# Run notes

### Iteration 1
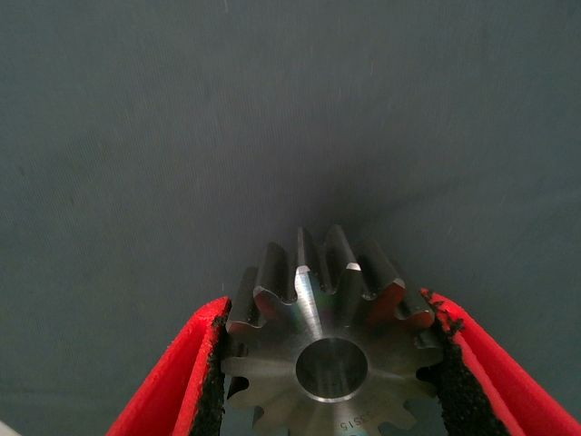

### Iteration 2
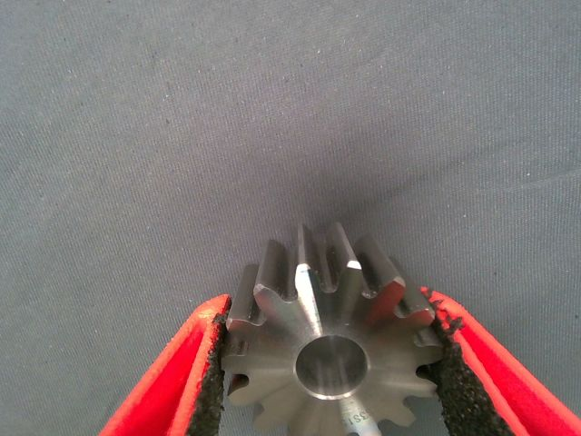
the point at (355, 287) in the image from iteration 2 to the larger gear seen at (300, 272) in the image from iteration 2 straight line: 0.012 m
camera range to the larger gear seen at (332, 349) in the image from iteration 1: 0.078 m
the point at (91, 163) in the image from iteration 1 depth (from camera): 0.139 m
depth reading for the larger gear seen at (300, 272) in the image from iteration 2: 0.071 m
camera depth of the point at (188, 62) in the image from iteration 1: 0.135 m
